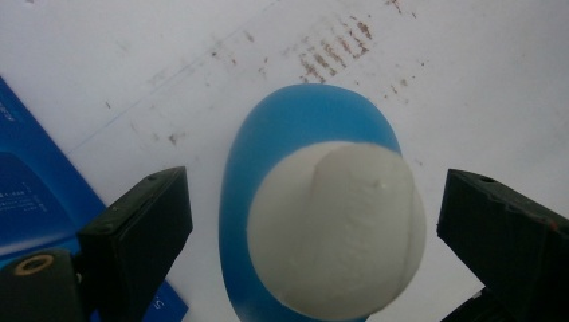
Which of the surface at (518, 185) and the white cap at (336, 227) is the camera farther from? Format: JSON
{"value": "surface at (518, 185)"}
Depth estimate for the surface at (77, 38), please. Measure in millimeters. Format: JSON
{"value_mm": 230}
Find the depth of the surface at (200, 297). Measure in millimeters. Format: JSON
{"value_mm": 239}
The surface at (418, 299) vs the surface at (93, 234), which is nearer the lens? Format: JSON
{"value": "surface at (93, 234)"}
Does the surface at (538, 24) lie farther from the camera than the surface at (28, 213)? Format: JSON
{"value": true}
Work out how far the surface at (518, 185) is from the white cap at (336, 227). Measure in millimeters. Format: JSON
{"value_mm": 283}
